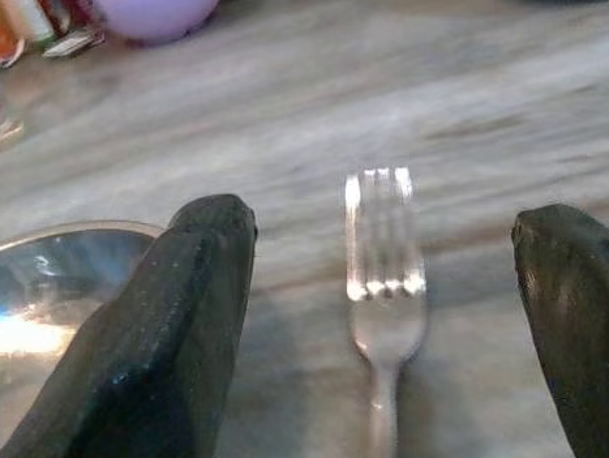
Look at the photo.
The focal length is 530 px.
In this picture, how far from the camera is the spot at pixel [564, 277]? About 8.0 cm.
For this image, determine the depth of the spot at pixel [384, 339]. About 15.0 cm.
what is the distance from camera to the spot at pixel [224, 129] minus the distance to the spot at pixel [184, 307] About 23.4 cm.
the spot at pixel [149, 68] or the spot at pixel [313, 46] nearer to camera The spot at pixel [313, 46].
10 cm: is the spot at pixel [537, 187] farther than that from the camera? Yes.
